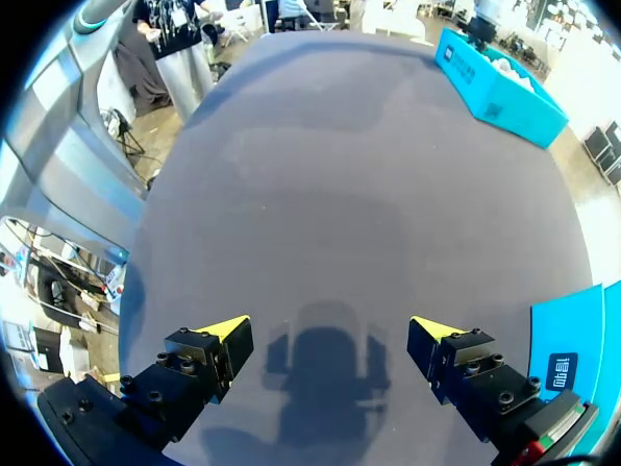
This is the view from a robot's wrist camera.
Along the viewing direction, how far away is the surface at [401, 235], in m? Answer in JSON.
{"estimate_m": 0.252}
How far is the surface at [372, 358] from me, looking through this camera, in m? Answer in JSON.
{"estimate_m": 0.200}
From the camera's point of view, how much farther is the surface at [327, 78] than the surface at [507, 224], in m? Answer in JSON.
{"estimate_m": 0.167}
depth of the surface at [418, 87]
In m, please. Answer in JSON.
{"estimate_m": 0.389}
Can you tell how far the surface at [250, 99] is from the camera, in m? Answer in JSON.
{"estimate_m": 0.394}
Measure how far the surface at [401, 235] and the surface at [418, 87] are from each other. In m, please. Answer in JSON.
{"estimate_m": 0.402}
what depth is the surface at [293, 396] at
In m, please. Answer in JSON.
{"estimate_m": 0.190}
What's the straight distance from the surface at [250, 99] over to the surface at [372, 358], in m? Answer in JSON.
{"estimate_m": 0.501}
